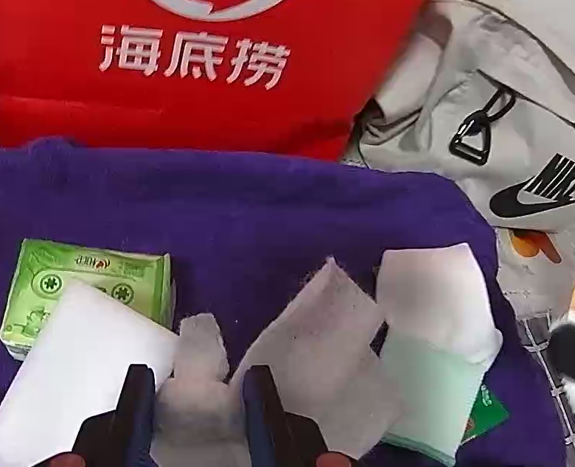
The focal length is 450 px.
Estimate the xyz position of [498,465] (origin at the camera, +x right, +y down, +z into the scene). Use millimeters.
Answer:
(132, 130, 222)

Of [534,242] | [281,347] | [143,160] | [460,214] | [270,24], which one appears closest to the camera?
[281,347]

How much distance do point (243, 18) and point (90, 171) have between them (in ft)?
0.37

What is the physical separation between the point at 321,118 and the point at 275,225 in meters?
0.07

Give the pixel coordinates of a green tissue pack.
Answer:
(97,278)

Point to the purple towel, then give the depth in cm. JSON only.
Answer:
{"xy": [205, 225], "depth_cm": 25.8}

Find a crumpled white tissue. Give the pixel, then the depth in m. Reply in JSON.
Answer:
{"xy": [197, 387], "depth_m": 0.120}

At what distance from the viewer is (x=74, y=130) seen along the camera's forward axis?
0.23 m

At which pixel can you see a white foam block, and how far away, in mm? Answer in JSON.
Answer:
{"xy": [72, 379], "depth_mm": 140}

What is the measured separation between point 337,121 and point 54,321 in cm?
20.3

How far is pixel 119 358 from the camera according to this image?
147 mm

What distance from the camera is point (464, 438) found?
236 millimetres

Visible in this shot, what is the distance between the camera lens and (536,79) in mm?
283

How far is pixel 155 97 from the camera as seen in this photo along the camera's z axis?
0.23 metres

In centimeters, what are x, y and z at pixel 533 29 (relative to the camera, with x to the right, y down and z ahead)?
(17.8, -14.2, 26.0)

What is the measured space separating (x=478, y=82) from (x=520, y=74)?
0.111 ft

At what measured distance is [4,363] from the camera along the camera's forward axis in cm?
17.0

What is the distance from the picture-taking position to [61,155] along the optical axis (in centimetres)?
21.1

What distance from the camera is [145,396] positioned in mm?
101

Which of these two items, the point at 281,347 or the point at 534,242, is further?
the point at 534,242

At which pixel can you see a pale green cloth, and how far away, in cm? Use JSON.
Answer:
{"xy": [433, 387], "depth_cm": 22.5}

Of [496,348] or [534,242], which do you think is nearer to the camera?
[496,348]
